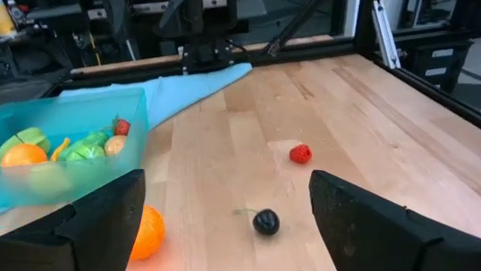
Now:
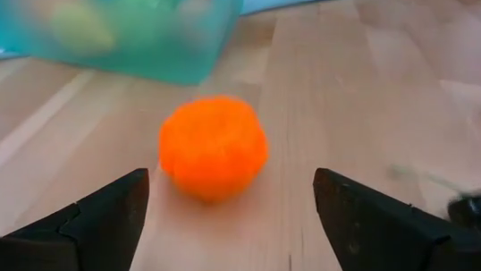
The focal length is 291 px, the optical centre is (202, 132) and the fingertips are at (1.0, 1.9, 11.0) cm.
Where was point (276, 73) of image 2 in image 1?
[175, 169]
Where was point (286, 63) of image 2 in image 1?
[181, 159]
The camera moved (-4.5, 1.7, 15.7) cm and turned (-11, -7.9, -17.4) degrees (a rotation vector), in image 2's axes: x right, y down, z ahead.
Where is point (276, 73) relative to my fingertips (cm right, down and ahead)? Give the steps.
Match in image 1: (175, 169)
Lens distortion: small
Corrected for the turn = (175, 169) rotated by (11, 7.9, 17.4) degrees = (213, 110)
Disparity in x = 213 - 276 = -63 px
Pixels from centre = 213 - 202 = 11 px
Depth = (focal length · move right - pixels from centre · move ahead) / disparity = (291 · (-4.5) - 11 · 15.7) / (-63) = (-1309.5 - 172.7) / (-63) = -1482.2 / (-63) = 23.5 cm
Right of the camera = (x - centre x) · depth / focal length = (276 - 202) · 23.5 / 291 = 6.0 cm
Down from the camera = (y - centre y) · depth / focal length = (73 - 132) · 23.5 / 291 = -4.8 cm
From the fingertips = (right, down, depth) - fingertips = (6.0, -4.8, 23.5) - (1.0, 1.9, 11.0) = (5.0, -6.7, 12.5) cm
Between the fingers? no
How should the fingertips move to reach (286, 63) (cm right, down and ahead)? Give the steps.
Match in image 1: (181, 159)
Lens distortion: small
Corrected for the turn = (181, 159) rotated by (11, 7.9, 17.4) degrees = (222, 102)
Disparity in x = 222 - 286 = -64 px
Pixels from centre = 222 - 202 = 20 px
Depth = (focal length · move right - pixels from centre · move ahead) / disparity = (291 · (-4.5) - 20 · 15.7) / (-64) = (-1309.5 - 314) / (-64) = -1623.5 / (-64) = 25.4 cm
Right of the camera = (x - centre x) · depth / focal length = (286 - 202) · 25.4 / 291 = 7.3 cm
Down from the camera = (y - centre y) · depth / focal length = (63 - 132) · 25.4 / 291 = -6.0 cm
From the fingertips = (right, down, depth) - fingertips = (7.3, -6.0, 25.4) - (1.0, 1.9, 11.0) = (6.3, -7.9, 14.4) cm
Between the fingers? no
